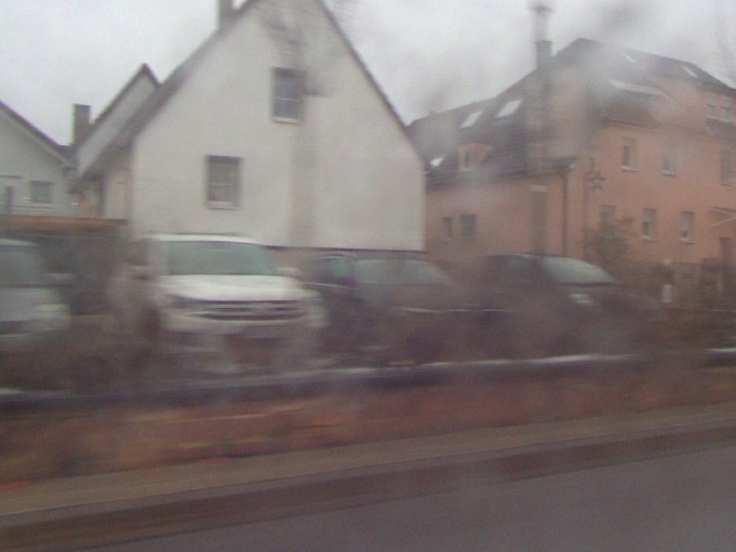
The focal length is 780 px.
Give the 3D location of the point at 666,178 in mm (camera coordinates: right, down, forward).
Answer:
(12173, -3851, 31904)

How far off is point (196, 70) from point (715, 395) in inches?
632

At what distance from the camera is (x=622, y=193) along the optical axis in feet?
100

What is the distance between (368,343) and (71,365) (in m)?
2.81

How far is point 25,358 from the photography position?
4.91m

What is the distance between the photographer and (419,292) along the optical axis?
260 inches

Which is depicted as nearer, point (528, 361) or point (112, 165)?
point (528, 361)

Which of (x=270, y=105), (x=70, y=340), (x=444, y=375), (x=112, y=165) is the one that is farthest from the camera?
(x=112, y=165)

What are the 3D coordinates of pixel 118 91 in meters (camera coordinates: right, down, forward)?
(-10.55, -7.51, 32.38)

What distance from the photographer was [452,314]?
7.16m

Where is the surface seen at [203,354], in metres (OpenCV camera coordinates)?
(-1.34, 0.61, 6.32)

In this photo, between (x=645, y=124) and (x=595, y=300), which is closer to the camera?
(x=595, y=300)

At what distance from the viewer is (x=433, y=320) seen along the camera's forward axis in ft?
22.8

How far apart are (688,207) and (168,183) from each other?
2265cm

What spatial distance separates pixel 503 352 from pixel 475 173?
27681 millimetres

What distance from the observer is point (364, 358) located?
592cm

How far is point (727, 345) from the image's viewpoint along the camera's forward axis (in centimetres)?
771

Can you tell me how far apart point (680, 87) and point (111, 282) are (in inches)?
1356

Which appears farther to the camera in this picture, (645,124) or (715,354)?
(645,124)

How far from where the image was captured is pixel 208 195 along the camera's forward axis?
2047cm

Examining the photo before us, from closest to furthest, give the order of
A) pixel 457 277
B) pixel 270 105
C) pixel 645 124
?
pixel 457 277 → pixel 270 105 → pixel 645 124

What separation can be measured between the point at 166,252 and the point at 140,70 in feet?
97.8

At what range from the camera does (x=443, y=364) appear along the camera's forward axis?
6.07m
